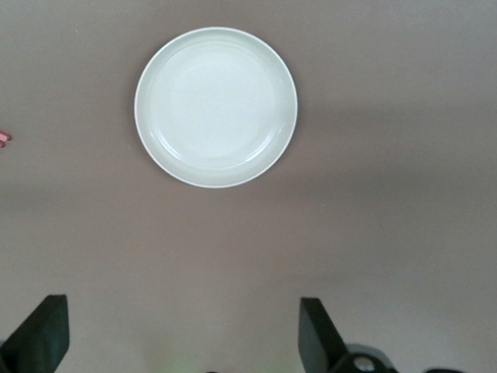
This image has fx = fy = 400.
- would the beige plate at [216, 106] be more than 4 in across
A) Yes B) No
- A)
